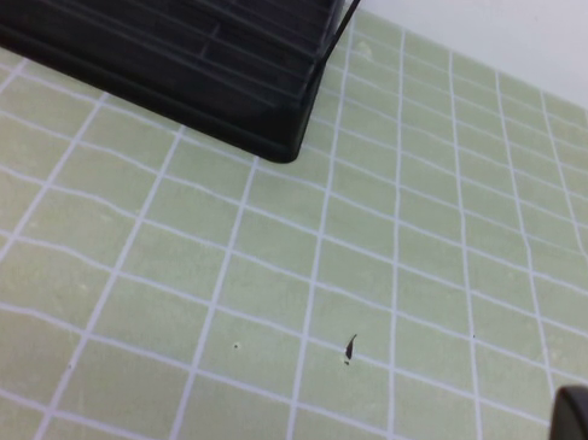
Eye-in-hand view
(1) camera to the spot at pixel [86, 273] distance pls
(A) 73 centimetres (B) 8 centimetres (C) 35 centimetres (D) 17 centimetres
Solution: (C) 35 centimetres
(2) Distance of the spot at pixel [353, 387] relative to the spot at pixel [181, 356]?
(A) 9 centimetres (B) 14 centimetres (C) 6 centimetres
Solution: (A) 9 centimetres
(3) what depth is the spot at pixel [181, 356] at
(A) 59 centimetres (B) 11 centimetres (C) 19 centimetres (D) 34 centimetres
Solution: (D) 34 centimetres
